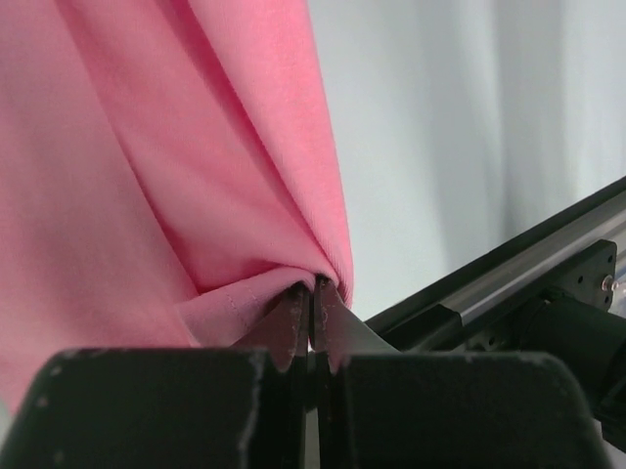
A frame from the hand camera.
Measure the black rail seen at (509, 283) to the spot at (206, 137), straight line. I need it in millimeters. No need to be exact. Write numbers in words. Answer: Two hundred thirty-two millimetres
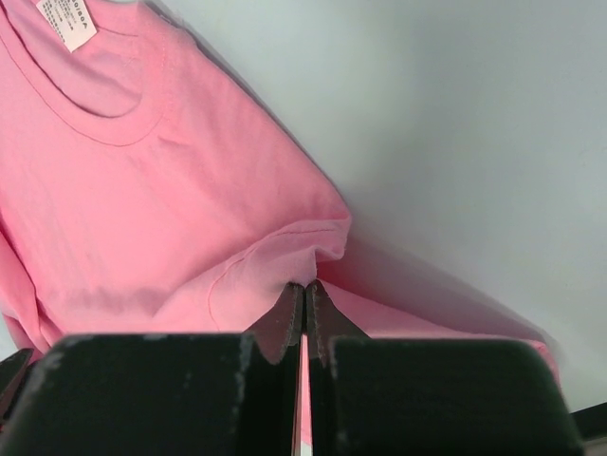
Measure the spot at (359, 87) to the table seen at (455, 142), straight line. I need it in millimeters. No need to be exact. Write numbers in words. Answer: Thirty-nine millimetres
